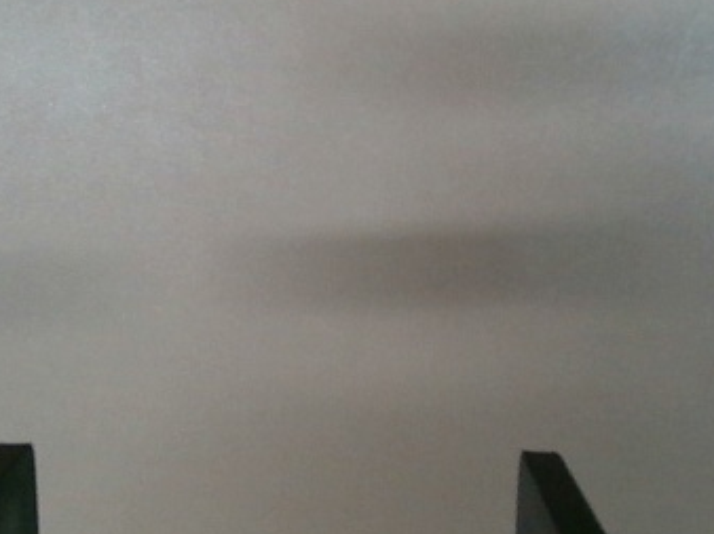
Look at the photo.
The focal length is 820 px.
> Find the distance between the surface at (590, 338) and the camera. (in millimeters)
360 millimeters.
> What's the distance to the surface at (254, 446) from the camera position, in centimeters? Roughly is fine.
37 centimeters.
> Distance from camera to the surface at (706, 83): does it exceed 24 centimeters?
Yes.
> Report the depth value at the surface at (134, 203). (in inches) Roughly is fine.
13 inches.
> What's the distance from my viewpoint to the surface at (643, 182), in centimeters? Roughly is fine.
34 centimeters.
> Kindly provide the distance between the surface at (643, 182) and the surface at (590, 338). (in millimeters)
71 millimeters.
